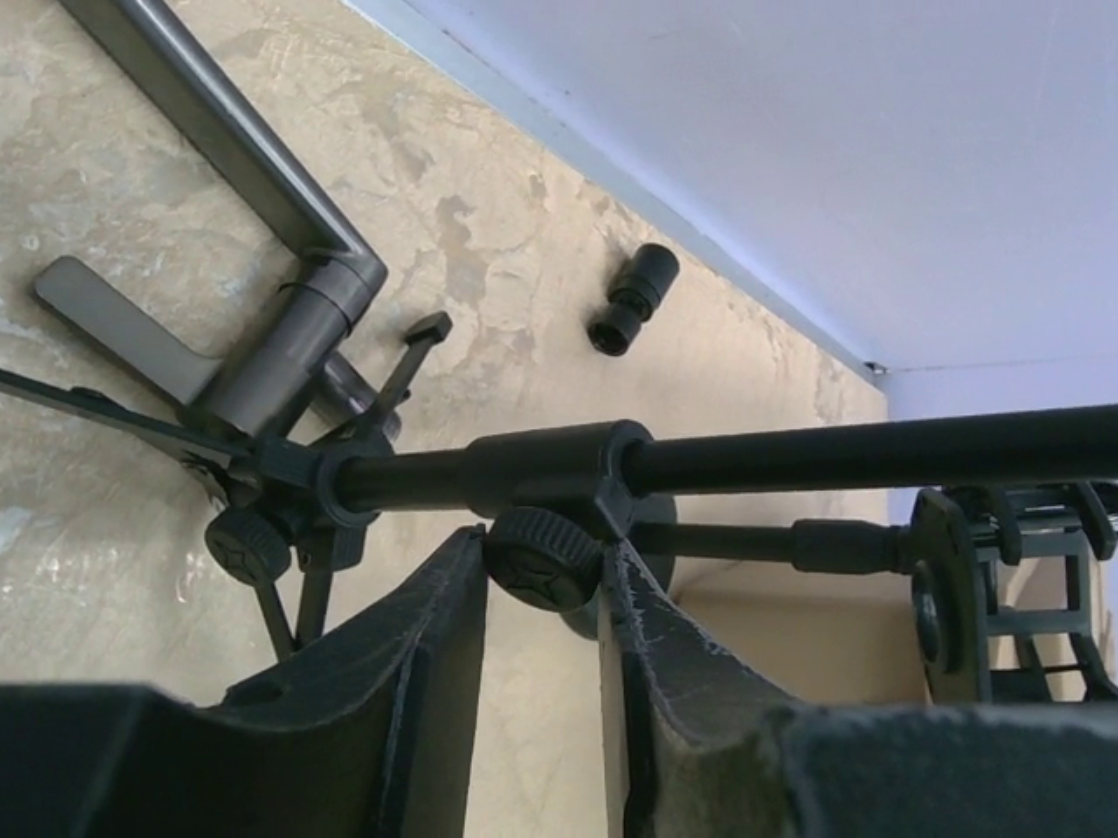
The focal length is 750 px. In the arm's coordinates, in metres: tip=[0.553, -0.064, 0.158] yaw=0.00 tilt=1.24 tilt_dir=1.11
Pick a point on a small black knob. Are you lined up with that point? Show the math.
Small black knob: at (544, 557)
Spot straight below the gripper: (300, 548)
Error right in the image: about -0.010 m, ignoring height (the point only appears right of the landing spot because of the viewpoint)
Error up in the image: about -0.002 m
Image right, in the arm's axes = (cos(yaw), sin(yaw)) = (cos(0.00), sin(0.00)) = (1.000, 0.000)
Image up, in the arm's axes = (-sin(yaw), cos(yaw)) = (0.000, 1.000)
Move = error right * image right + error up * image up = -0.010 * (1.000, 0.000) + (-0.002) * (0.000, 1.000) = (-0.010, -0.002) m
Target = tip + move = (0.553, -0.064) + (-0.010, -0.002) = (0.543, -0.066) m
Distance to move = sqrt((-0.010)^2 + (-0.002)^2) = 0.010 m
Lined up (within 0.02 m)? 0.010 < 0.02, so yes
